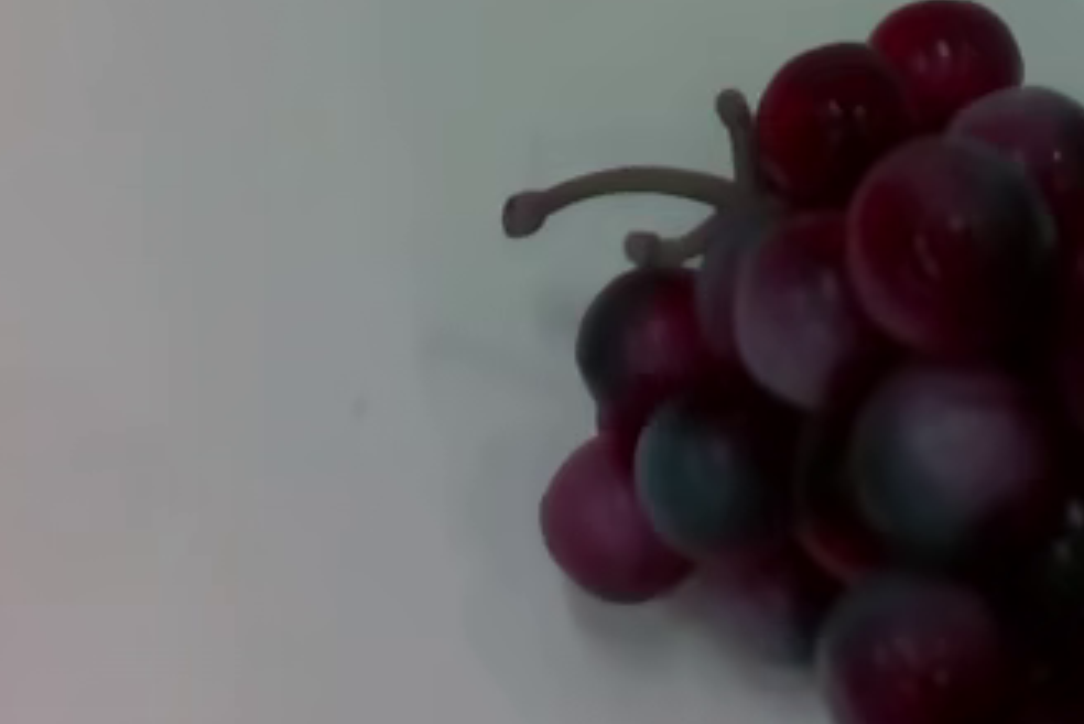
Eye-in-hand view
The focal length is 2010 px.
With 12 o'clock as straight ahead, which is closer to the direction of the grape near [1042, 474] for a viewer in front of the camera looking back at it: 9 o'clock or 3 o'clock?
9 o'clock

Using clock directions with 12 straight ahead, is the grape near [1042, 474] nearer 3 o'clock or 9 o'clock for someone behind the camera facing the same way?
3 o'clock

